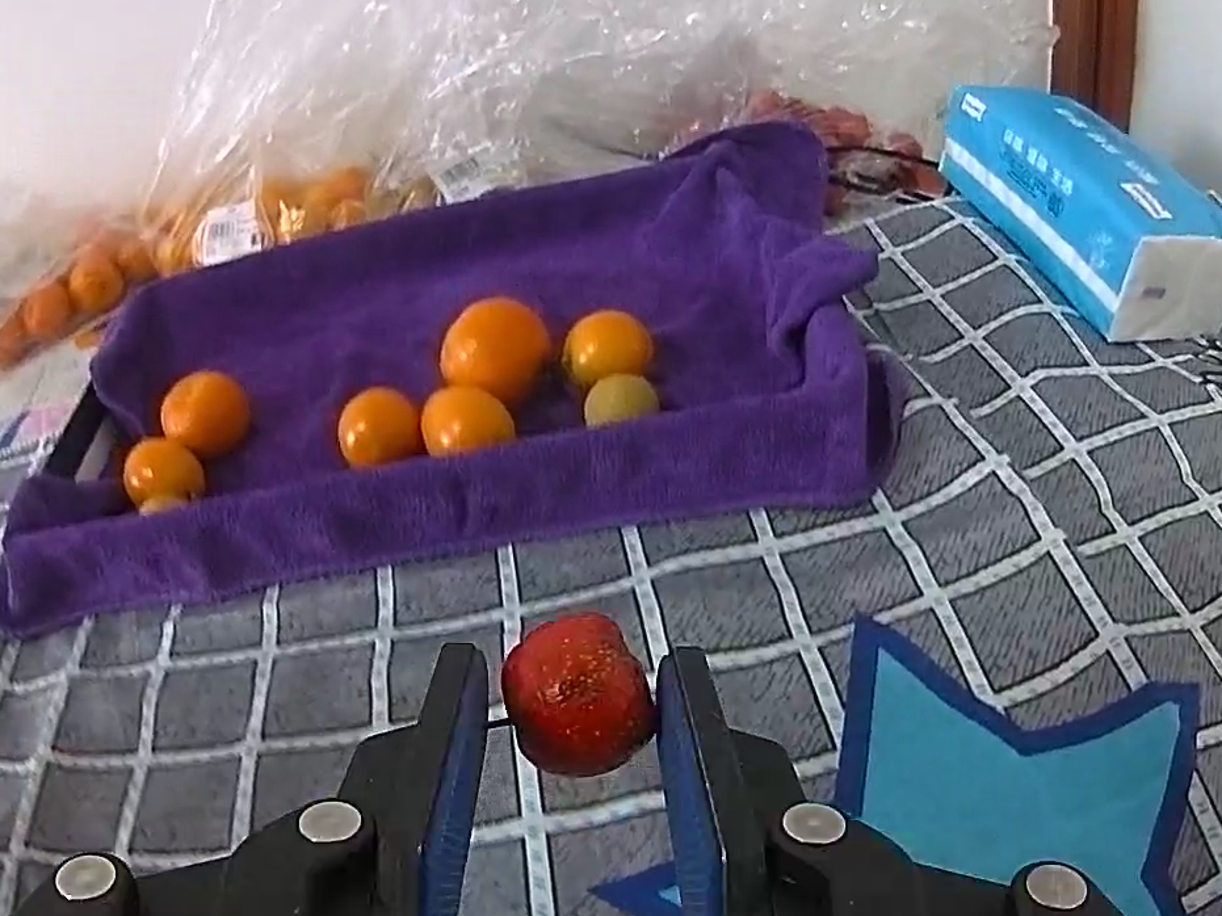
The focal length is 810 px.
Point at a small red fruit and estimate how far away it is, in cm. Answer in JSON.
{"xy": [578, 710], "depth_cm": 10.7}
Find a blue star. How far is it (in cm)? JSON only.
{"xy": [1017, 793], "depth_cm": 17.2}
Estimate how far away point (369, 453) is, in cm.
28.9
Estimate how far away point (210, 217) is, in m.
0.47
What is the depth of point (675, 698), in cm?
10.2
